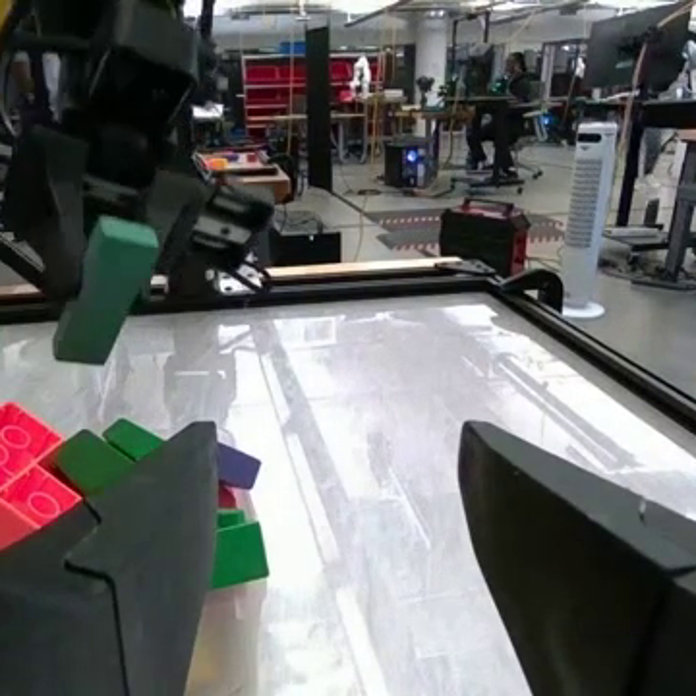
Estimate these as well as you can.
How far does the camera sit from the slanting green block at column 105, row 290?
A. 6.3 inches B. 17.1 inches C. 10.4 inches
C
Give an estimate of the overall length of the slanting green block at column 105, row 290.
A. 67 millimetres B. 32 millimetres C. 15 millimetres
A
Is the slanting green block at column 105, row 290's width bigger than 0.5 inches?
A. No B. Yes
B
